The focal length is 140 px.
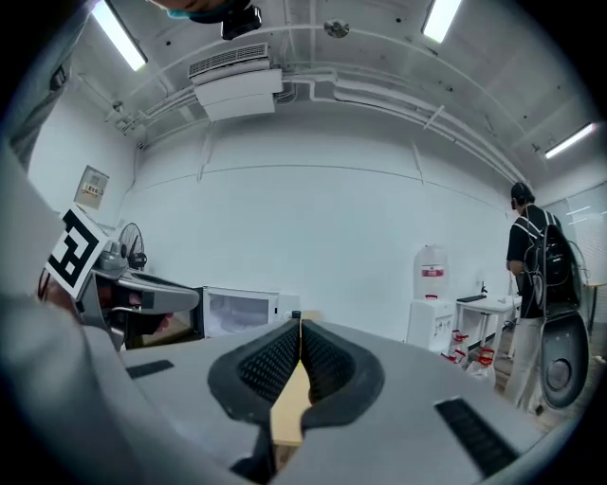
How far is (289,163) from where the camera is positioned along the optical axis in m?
1.371

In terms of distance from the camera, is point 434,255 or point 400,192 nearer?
point 434,255

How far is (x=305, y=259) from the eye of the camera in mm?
1211

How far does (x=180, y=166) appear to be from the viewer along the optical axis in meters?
1.375

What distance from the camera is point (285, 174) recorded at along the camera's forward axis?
1.347 m

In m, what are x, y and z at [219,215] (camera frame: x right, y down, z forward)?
(-0.817, -0.303, 1.278)

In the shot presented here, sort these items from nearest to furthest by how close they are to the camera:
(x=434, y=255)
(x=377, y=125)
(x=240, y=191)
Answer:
(x=434, y=255) → (x=240, y=191) → (x=377, y=125)

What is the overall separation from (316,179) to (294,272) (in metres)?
0.919

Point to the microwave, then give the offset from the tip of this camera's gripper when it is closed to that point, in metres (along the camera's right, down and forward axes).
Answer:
(243, 311), offset (-0.347, 0.337, 0.671)

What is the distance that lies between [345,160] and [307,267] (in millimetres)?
1204

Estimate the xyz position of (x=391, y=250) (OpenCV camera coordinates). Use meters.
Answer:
(0.832, 0.042, 1.218)

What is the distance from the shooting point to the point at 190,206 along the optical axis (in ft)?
4.257

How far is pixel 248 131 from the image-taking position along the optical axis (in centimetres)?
146.9

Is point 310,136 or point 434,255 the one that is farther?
point 310,136

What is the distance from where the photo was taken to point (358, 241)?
123.3 centimetres

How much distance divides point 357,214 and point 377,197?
0.311 meters

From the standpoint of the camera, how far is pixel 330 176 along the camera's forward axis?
4.407ft

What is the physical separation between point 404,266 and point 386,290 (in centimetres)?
29.8
